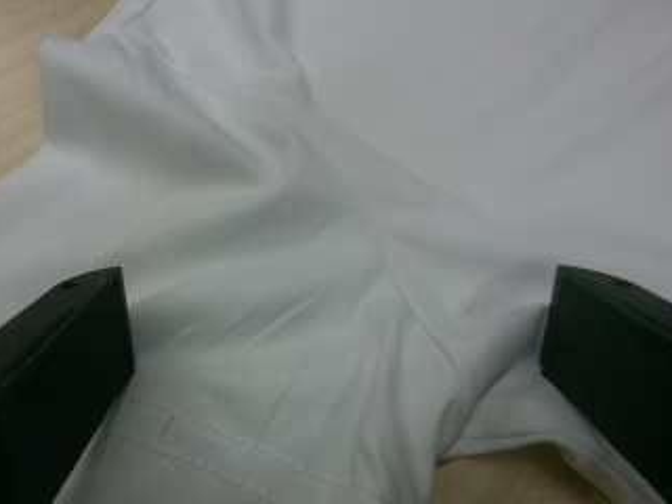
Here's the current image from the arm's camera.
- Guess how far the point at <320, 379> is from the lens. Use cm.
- 9.1 cm.
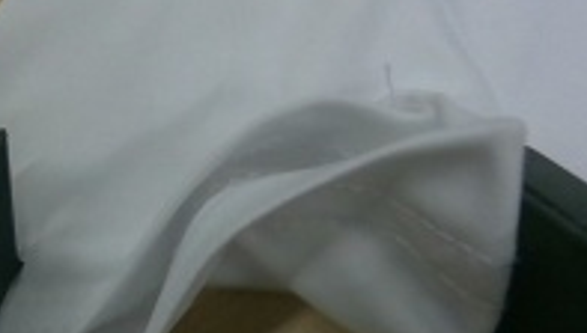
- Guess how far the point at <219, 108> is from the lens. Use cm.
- 9.9 cm.
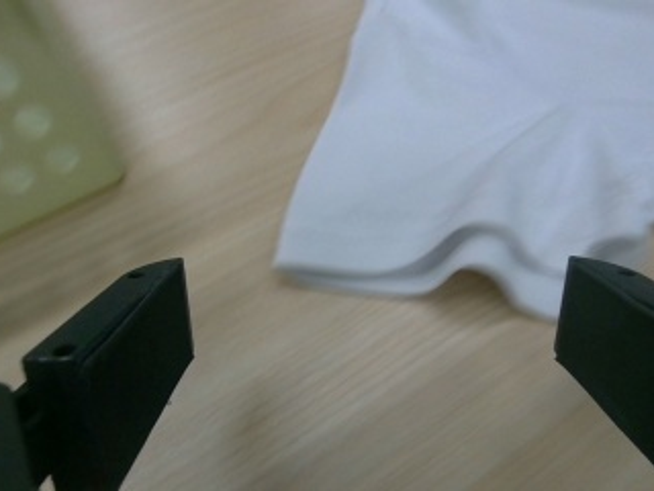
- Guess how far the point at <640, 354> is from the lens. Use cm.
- 7.1 cm.
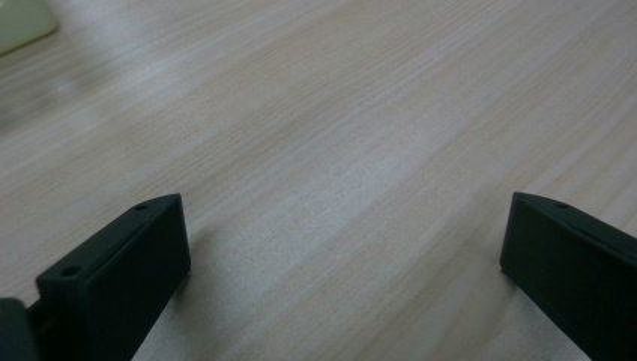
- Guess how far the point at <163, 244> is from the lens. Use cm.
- 7.4 cm.
